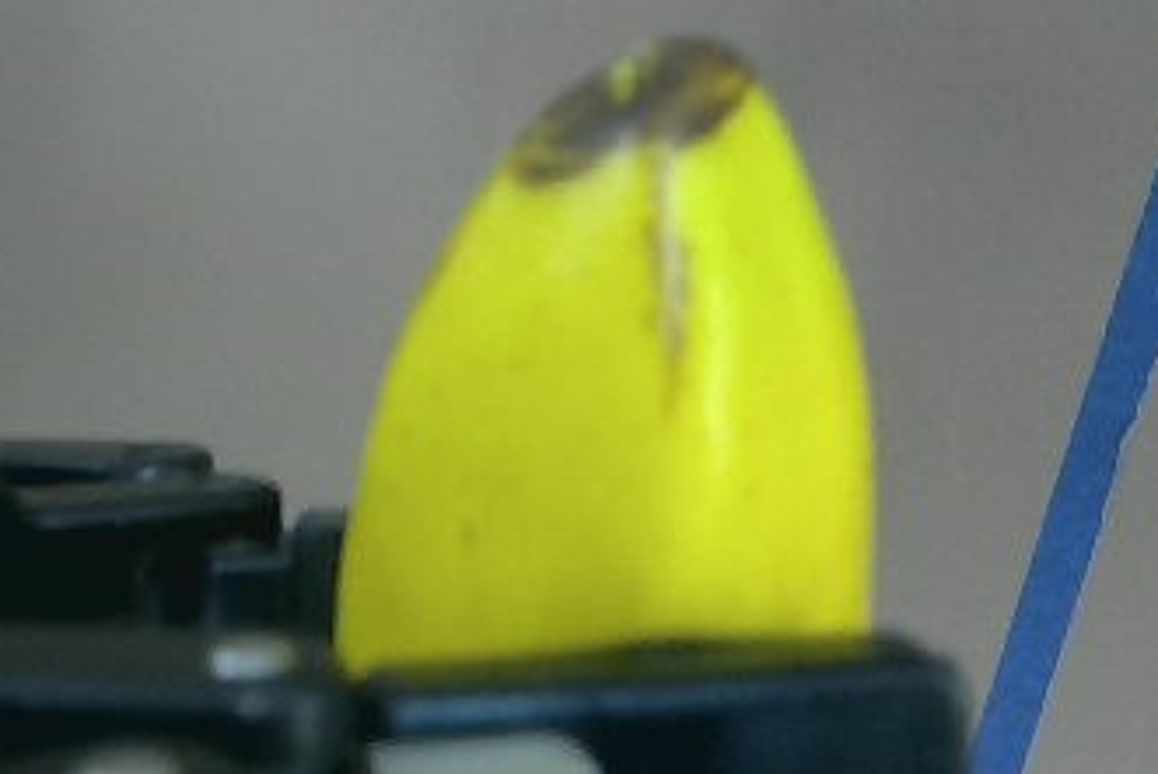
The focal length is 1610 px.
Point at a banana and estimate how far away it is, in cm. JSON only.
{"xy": [620, 436], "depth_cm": 11.2}
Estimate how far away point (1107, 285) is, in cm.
30.2
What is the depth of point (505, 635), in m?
0.12
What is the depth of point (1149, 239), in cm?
29.8
